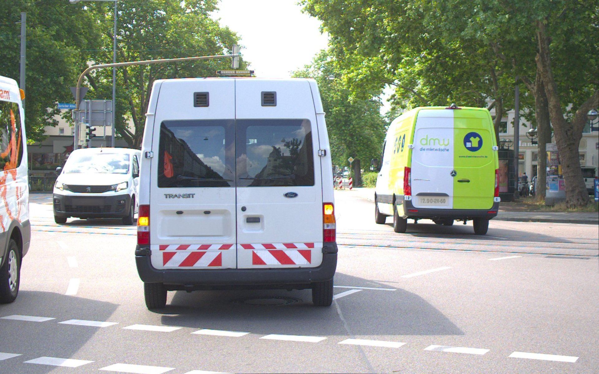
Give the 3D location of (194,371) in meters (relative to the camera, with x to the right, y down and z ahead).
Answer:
(-0.75, 1.37, 7.81)

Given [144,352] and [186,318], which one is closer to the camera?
[144,352]

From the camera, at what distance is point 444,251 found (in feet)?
58.9

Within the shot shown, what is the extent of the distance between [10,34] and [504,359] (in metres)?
49.7

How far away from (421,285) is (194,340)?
4.22 metres

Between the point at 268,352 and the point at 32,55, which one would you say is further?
the point at 32,55

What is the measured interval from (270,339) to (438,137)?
12528 millimetres

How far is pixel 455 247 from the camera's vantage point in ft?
60.9

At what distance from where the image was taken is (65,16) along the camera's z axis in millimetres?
60356

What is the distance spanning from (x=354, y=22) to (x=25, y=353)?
111 feet

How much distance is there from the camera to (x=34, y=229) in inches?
473

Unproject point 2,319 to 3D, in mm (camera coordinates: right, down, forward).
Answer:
(-2850, 1313, 10346)

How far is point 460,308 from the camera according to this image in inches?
436

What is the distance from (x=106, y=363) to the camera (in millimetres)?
8203

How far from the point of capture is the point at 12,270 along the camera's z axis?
1129 cm

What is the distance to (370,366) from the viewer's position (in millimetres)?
7962

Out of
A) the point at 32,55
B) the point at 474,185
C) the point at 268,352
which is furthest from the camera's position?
the point at 32,55

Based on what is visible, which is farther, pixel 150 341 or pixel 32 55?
pixel 32 55

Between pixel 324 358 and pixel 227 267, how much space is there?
2.07 m

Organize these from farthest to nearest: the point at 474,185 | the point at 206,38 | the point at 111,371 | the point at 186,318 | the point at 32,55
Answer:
the point at 206,38 → the point at 32,55 → the point at 474,185 → the point at 186,318 → the point at 111,371

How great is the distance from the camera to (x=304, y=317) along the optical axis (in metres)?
10.3

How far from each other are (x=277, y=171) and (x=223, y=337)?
3.49 m

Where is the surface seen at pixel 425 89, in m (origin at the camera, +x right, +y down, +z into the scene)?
(7.94, -5.77, 66.32)
